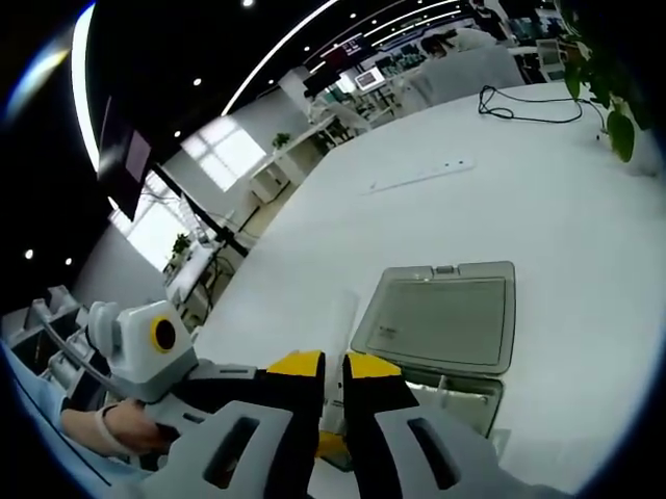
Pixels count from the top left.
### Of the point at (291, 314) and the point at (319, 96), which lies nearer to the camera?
the point at (291, 314)

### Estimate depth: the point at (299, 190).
roughly 36.3 inches

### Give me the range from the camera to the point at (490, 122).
roughly 15.5 inches

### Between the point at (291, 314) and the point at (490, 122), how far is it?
roughly 26.6 inches

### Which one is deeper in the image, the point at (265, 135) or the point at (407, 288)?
the point at (265, 135)

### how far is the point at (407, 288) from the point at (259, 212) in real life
roughly 189.2 inches

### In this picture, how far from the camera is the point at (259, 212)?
roughly 181.9 inches

